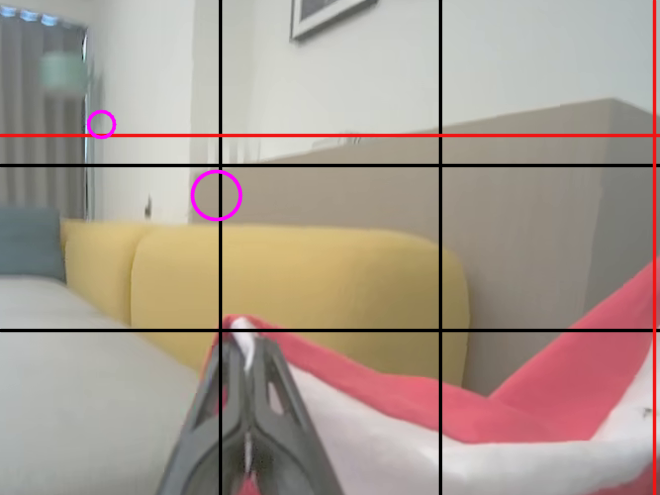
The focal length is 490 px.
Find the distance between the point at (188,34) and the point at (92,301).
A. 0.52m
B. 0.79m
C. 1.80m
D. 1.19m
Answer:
D.
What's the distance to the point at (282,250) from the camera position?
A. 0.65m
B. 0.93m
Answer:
B.
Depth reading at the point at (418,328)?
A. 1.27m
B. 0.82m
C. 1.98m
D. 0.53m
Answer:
B.
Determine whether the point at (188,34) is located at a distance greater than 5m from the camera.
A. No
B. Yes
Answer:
A.
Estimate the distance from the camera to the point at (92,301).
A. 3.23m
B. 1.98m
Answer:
B.
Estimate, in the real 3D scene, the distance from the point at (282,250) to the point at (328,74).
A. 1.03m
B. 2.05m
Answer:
A.
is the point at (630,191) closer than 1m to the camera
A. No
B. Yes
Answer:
B.
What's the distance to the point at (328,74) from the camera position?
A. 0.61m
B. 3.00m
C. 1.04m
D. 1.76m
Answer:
D.
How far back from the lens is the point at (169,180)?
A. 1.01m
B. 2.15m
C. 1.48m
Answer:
B.
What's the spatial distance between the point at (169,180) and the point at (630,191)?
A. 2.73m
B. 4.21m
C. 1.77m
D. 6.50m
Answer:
C.
